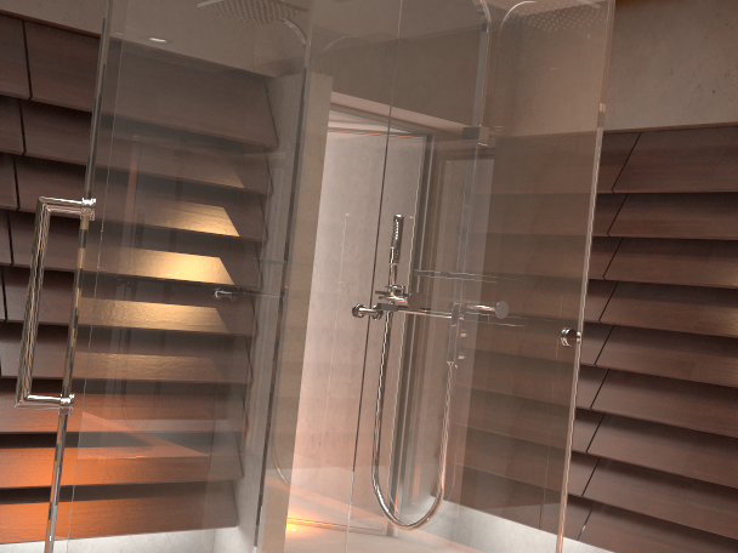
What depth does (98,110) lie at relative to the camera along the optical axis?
2007mm

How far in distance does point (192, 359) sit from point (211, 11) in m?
0.96

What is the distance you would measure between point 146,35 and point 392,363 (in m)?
1.19

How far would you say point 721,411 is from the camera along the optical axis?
13.5 feet

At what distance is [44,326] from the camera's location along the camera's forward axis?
391cm

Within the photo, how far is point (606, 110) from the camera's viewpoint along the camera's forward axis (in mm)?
4764

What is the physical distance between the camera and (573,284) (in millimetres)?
2660

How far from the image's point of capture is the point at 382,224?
7.51ft

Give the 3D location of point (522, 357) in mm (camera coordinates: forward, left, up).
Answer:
(2562, -368, -194)

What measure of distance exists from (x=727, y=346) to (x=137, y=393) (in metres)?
2.37

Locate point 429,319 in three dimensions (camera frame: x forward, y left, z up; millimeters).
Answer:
(2379, -134, -95)

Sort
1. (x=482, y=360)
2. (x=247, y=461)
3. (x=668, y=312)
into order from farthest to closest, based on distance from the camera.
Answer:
(x=668, y=312)
(x=247, y=461)
(x=482, y=360)

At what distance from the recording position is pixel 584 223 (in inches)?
105

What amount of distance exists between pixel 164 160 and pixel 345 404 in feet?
3.39

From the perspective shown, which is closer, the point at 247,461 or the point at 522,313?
the point at 522,313

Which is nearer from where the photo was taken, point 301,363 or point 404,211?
point 301,363

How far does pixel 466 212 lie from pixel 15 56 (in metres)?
2.06

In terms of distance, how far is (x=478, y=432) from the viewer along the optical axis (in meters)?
2.49

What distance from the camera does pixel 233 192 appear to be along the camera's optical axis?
308 centimetres

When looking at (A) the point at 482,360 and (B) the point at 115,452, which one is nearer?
(A) the point at 482,360

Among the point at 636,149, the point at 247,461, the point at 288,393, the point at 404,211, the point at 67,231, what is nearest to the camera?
the point at 288,393

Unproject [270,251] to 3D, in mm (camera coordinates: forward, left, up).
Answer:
(3162, 285, 72)

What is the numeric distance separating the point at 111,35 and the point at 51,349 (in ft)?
6.72
